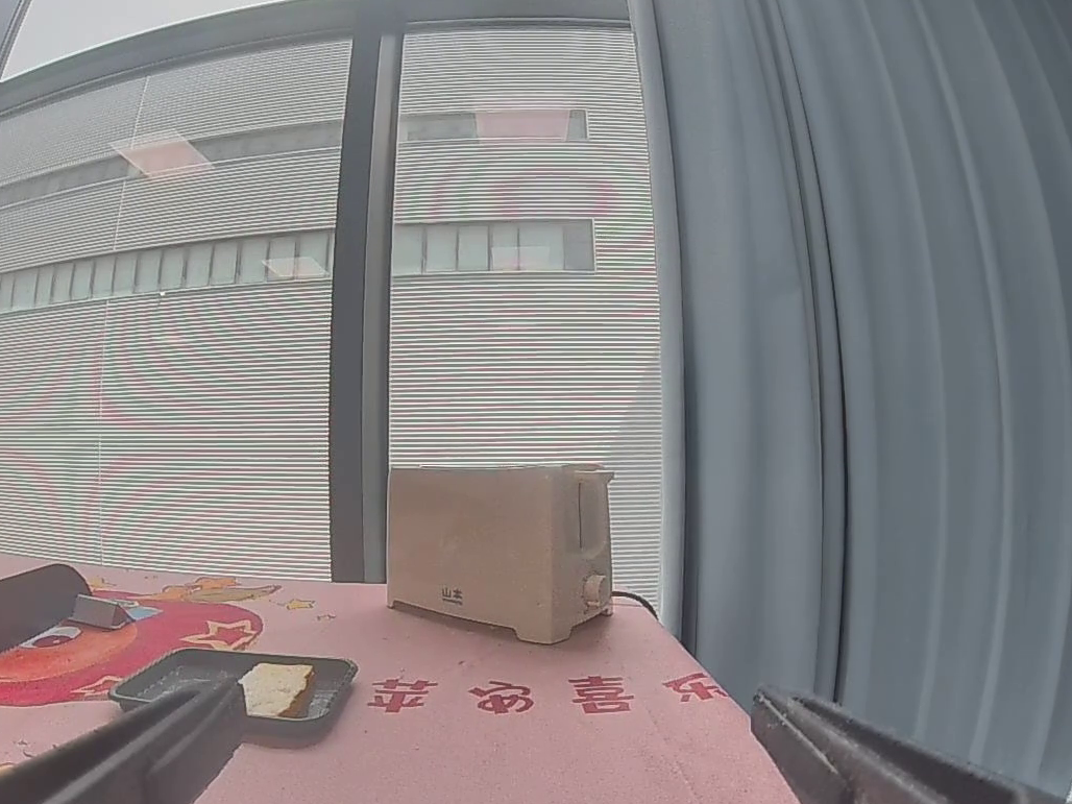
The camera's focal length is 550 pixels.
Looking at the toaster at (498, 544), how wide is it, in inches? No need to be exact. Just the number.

6

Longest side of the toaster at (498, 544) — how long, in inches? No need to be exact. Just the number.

9

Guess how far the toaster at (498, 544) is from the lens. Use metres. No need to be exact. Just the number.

0.50

